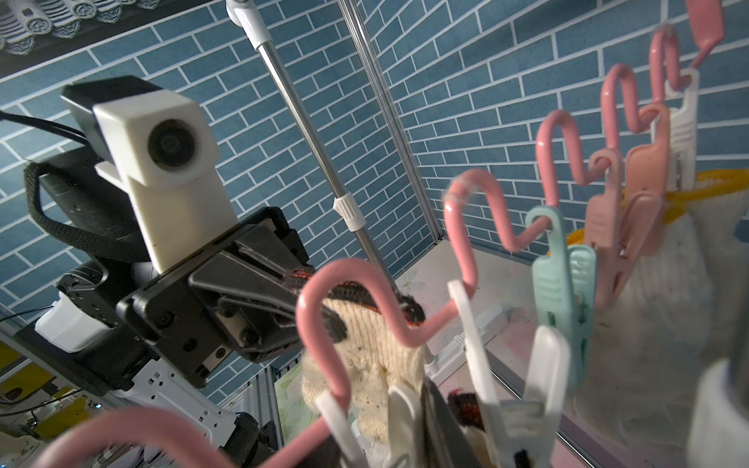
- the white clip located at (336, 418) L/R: left
